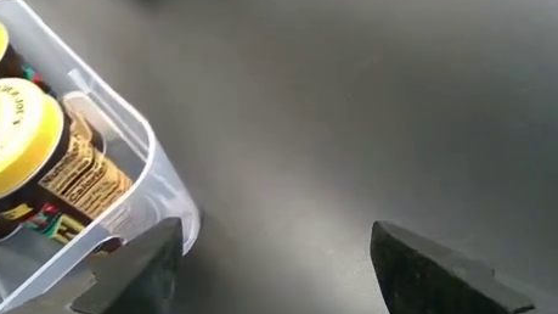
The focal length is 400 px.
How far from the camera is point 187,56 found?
305mm

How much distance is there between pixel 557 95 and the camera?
0.767 feet

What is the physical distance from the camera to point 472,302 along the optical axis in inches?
2.74

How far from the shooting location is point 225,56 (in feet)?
0.97

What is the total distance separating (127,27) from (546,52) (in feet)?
1.01

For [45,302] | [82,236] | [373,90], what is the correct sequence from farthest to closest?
[373,90], [82,236], [45,302]

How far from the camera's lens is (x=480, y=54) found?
258 mm

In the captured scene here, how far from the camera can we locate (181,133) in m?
0.27

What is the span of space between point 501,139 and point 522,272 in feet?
0.24

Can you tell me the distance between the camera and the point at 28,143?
5.24 inches

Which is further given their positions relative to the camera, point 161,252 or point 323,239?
point 323,239

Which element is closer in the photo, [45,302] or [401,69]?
[45,302]

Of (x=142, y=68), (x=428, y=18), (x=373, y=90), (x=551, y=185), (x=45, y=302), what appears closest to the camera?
(x=45, y=302)

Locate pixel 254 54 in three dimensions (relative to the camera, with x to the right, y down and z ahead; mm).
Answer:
(-19, -76, 293)

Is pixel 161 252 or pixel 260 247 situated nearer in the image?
pixel 161 252

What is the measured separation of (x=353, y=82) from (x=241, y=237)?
125 mm

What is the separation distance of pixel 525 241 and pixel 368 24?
0.558 ft

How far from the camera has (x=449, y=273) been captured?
0.249 feet

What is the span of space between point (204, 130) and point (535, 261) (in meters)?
0.20

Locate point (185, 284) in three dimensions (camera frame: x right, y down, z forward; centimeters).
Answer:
(-5.2, 7.1, 21.3)

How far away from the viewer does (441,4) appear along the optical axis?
0.28 m

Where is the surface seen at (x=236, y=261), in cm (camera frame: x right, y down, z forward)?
(-2.4, 5.7, 21.5)

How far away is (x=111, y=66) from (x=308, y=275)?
0.23 metres
